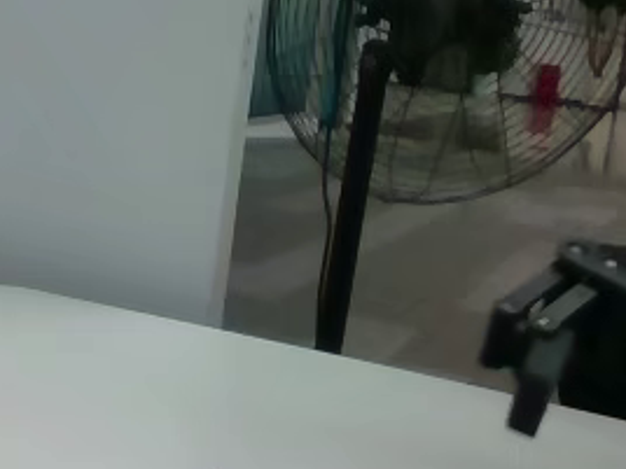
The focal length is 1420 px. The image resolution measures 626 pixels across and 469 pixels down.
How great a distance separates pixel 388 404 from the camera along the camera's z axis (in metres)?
0.81

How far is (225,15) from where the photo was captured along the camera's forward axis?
3.131 ft

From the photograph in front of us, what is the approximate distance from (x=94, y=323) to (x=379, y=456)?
0.24 meters

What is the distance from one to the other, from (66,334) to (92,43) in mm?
233

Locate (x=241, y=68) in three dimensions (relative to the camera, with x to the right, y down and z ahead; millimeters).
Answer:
(-48, -113, 963)

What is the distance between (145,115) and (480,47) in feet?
2.89

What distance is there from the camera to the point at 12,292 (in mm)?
937

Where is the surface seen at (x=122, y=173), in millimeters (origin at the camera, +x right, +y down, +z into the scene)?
(-133, -42, 990)

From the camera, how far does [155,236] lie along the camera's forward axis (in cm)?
99.0

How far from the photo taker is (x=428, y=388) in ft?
2.80

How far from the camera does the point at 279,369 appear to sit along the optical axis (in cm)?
84.4

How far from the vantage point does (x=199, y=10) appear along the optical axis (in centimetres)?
95.8

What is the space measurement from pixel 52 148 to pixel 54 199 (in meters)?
0.04

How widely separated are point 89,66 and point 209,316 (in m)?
0.19

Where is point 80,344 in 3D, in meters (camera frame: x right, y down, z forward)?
(-0.136, 0.065, 0.837)

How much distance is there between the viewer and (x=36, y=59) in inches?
39.01

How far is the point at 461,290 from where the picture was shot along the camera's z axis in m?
3.80

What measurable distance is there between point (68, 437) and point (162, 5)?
0.39 metres
